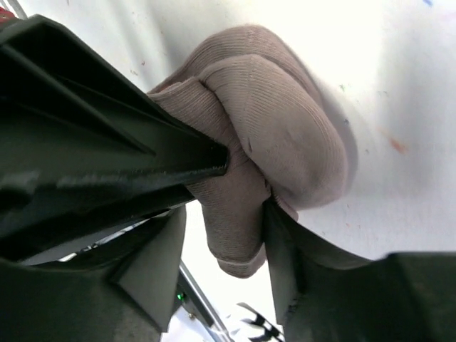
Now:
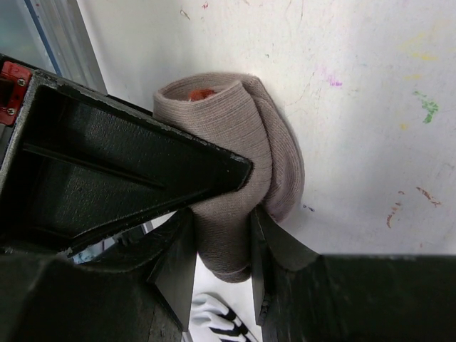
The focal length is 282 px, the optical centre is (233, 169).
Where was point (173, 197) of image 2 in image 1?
moved
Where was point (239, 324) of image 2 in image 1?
[269, 328]
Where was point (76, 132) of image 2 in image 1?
moved
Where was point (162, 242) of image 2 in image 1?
on the gripper
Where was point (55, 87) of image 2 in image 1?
moved
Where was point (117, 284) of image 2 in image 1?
on the gripper
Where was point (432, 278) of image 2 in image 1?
on the gripper
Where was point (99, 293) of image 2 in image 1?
on the gripper
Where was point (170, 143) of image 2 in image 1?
moved
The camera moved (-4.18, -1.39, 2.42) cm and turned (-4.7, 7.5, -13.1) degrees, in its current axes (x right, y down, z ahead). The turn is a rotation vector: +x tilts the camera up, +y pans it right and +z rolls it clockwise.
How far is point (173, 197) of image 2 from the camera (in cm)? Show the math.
In image 1: it moved, so can't triangulate
Estimated depth: about 11.5 cm
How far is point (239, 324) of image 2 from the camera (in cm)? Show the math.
In image 1: (269, 328)
Lens distortion: small
With the camera's turn undone = (269, 328) rotated by (4.7, -7.5, 13.1) degrees = (199, 299)
Parallax in x = 199 - 239 = -40 px
Pixels from centre = 199 - 233 = -34 px
Depth = (focal length * move right - pixels from centre * move ahead) / parallax = (282 * (-4.18) - (-34) * 2.42) / (-40) = (-1178.76 - (-82.28)) / (-40) = -1096.48 / (-40) = 27.4 cm
